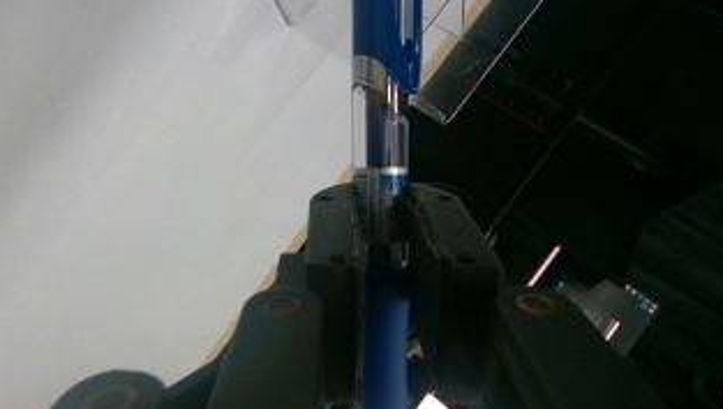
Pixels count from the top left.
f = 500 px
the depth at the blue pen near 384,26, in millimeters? 84 mm
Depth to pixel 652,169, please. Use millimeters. 1690 mm
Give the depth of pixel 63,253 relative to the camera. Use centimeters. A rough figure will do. 23 cm
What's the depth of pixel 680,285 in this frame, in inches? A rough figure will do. 82 in
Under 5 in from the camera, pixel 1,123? no
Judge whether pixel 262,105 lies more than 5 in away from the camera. yes
